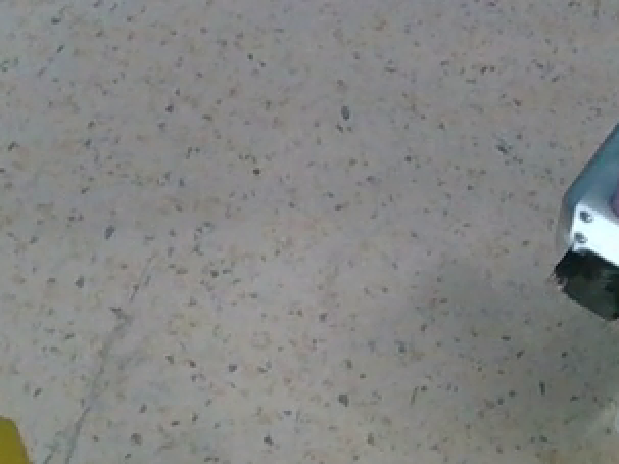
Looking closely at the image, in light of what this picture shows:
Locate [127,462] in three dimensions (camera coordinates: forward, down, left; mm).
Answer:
(261, 71, 56)

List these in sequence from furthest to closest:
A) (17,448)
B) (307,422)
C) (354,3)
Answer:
(354,3)
(307,422)
(17,448)

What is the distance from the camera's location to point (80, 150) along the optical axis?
0.28 metres

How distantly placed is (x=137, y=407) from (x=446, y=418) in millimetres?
103

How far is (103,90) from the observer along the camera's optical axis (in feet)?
0.95

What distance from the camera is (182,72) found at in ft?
0.97

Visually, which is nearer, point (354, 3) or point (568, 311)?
point (568, 311)

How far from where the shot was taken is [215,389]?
27.0 centimetres

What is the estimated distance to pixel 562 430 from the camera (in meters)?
0.28

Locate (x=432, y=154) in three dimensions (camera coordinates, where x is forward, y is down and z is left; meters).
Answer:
(0.303, -0.030, -0.047)

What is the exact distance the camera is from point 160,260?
278mm

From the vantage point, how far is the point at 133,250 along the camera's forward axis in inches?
10.95

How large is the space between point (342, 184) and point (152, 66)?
82 mm

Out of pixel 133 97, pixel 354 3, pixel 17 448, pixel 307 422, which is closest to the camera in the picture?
pixel 17 448

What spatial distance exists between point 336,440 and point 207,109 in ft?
0.41

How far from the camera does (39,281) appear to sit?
0.890ft

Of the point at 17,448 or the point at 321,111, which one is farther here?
the point at 321,111

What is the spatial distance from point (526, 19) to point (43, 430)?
0.24m

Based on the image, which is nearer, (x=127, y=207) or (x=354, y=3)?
(x=127, y=207)

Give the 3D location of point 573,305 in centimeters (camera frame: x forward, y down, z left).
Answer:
(29.5, 2.8, -10.0)

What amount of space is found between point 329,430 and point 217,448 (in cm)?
3.7

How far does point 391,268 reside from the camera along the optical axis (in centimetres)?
28.9

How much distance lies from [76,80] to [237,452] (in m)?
0.14
